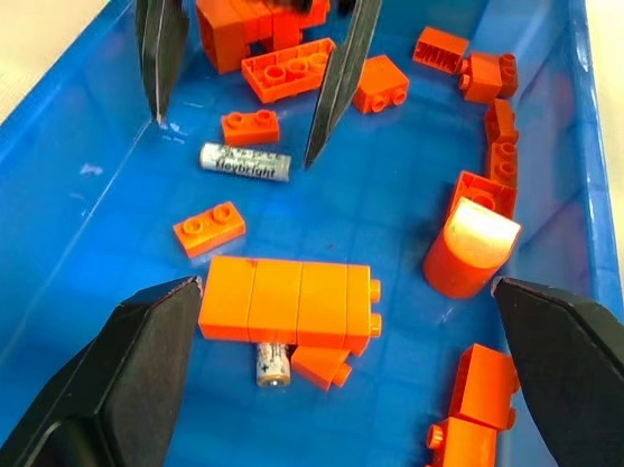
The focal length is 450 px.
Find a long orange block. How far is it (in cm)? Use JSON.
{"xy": [285, 300], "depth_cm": 16.7}
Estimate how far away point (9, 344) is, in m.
0.175
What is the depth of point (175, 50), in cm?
19.3
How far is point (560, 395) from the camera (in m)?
0.076
